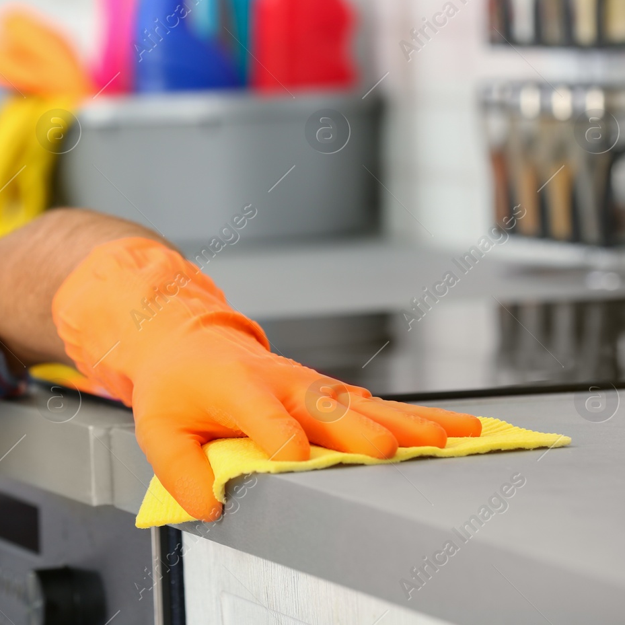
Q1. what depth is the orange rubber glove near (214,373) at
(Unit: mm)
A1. 986

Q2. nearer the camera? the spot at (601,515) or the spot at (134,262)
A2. spot at (601,515)

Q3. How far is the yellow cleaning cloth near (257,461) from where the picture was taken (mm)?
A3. 949

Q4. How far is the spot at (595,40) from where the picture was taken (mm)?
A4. 1740

